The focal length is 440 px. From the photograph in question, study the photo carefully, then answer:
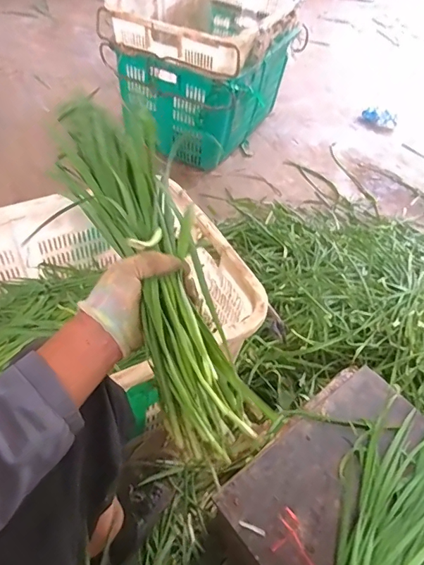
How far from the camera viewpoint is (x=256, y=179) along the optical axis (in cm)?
165.1

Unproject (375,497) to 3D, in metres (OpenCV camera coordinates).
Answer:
(0.241, 0.316, 0.655)

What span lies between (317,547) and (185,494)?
34.4 centimetres

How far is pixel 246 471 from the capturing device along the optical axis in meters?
0.671

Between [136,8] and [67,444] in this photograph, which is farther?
[136,8]

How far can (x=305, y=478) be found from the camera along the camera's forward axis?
0.676 m

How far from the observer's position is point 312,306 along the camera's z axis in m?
1.098

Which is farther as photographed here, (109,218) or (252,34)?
(252,34)

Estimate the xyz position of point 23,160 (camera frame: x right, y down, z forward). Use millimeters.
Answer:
(-753, -486, 1731)

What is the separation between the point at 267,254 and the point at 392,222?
52.9 cm

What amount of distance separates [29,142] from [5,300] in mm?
1020

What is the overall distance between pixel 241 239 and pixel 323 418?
0.755m

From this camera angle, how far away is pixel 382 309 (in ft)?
3.651

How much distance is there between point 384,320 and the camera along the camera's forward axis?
3.613 feet

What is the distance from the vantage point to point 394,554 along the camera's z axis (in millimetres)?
597

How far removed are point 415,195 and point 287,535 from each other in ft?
4.665

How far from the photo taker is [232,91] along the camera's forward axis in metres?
1.401

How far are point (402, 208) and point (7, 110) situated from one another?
165.2 cm

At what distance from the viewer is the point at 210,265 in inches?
37.40

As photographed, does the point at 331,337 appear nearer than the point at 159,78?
Yes

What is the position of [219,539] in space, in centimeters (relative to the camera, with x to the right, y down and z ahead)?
(1.4, 48.6, 83.3)

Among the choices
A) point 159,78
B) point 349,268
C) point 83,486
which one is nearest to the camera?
point 83,486

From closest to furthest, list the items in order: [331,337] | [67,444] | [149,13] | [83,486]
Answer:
[67,444], [83,486], [331,337], [149,13]
